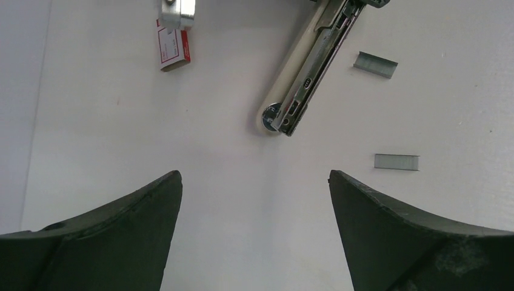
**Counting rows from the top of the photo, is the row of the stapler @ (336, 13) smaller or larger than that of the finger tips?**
smaller

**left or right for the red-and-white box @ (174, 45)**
left

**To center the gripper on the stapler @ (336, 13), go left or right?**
right

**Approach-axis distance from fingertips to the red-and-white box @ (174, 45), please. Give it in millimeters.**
203 mm

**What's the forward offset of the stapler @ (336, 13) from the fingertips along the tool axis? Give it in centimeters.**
12.9 cm

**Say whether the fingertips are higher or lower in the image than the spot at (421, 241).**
higher

